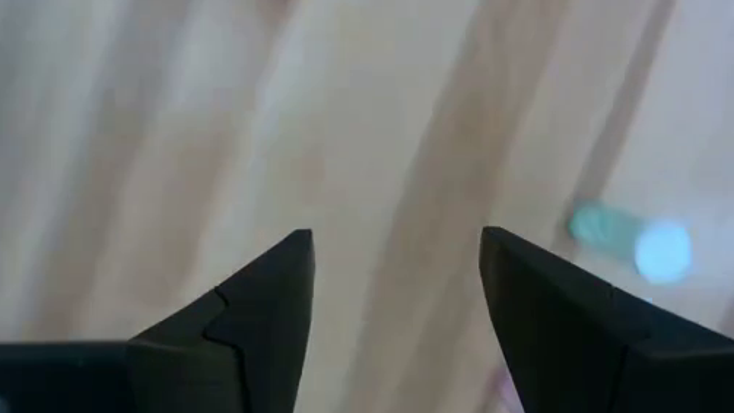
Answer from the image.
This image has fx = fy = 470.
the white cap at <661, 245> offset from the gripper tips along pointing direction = 8.3 centimeters
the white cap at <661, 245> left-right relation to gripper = right
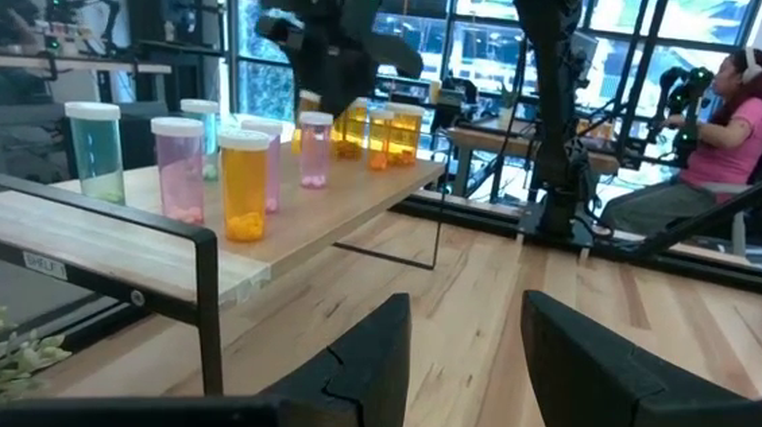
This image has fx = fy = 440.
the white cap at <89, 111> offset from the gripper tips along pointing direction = 16.9 centimeters
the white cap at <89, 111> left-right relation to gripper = left
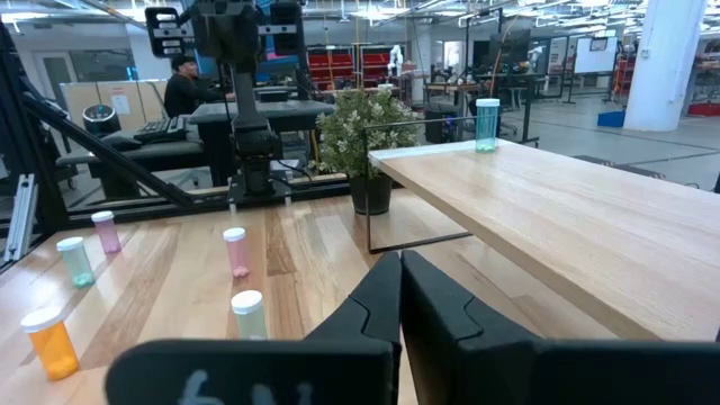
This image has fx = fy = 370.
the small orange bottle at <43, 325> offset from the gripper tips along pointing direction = 16.3 centimeters
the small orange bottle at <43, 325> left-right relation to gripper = left
